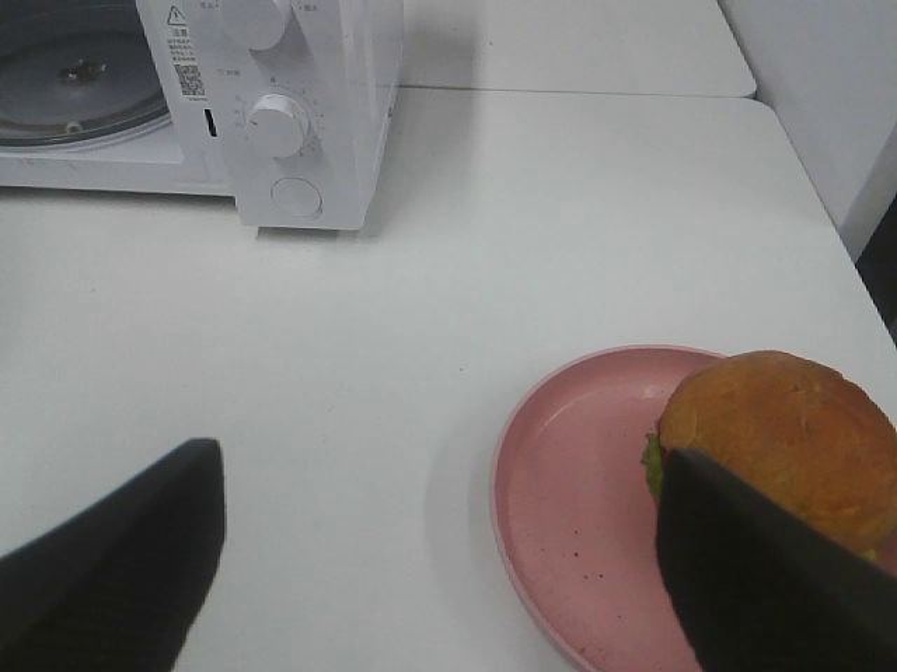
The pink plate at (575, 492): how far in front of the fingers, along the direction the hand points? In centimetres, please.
Counting only the direction the gripper points, the pink plate at (575, 492) is ahead of the jaw tips by 21.8 cm.
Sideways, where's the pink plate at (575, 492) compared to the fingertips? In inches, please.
The side offset from the fingertips to the pink plate at (575, 492) works out to 2.9 in right.
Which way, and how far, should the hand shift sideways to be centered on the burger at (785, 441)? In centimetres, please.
The off-center distance of the burger at (785, 441) from the gripper centerline is 14.3 cm right.
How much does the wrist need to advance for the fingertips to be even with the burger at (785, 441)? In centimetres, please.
The forward offset of the burger at (785, 441) from the gripper's fingertips along the approach axis is 15.0 cm.
